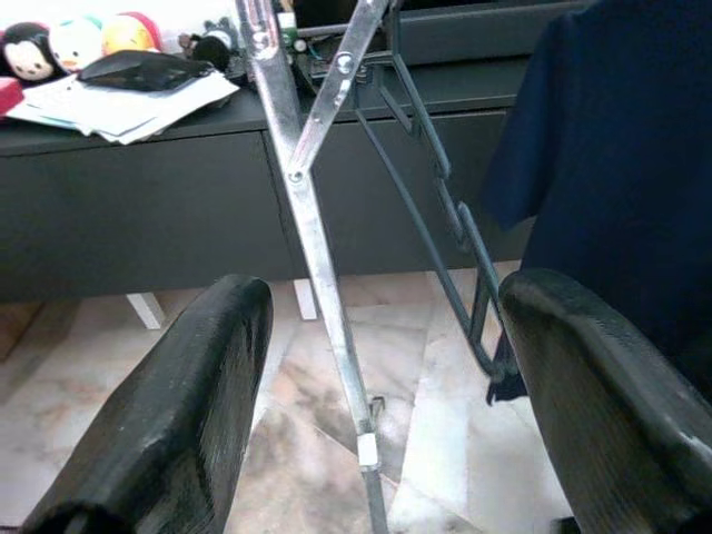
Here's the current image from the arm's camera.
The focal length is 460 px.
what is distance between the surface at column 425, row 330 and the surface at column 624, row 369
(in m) 1.024 meters
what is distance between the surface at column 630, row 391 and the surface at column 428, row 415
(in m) 0.913 meters
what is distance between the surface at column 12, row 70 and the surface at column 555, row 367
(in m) 1.220 meters
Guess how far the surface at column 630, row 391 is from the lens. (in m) 0.061 meters
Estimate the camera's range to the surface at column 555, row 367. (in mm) 77 millimeters
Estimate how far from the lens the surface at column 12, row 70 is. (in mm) 937 millimeters
